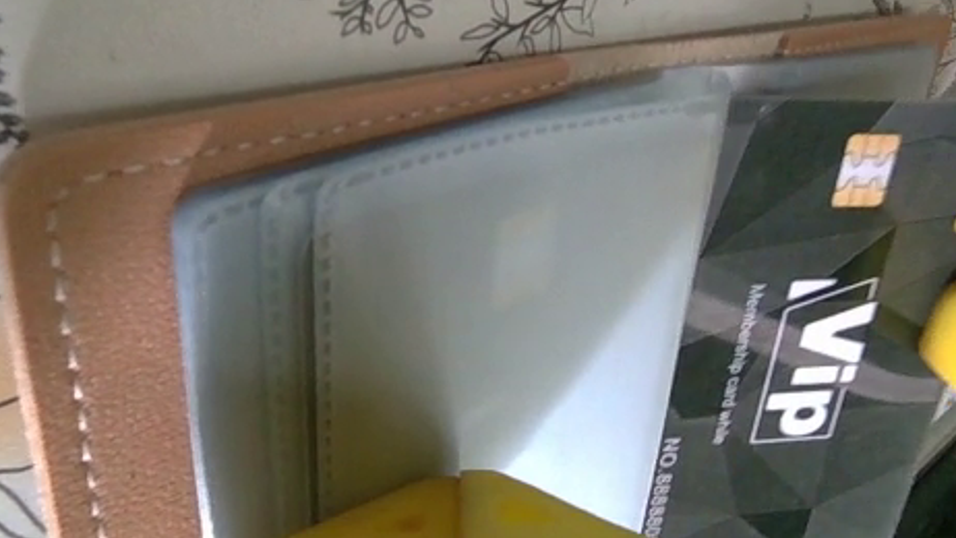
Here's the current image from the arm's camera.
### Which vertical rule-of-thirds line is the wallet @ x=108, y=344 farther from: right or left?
right

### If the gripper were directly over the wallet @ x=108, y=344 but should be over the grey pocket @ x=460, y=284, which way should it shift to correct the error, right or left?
right

